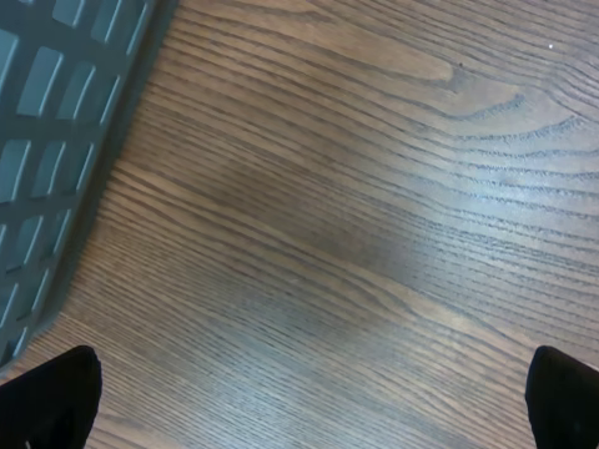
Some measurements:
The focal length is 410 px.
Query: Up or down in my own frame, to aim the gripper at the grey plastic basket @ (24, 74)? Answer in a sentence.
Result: To aim directly at the grey plastic basket @ (24, 74), the end effector must shift, in its own frame, up.
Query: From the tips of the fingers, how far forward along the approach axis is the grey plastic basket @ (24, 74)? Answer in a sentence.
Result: Along the gripper's pointing direction, the grey plastic basket @ (24, 74) lies ahead of the fingertips by 8.0 cm.
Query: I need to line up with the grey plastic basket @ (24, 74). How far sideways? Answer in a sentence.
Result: Compared with the fingertips, the grey plastic basket @ (24, 74) sits off to the side by 10.0 cm to the left.
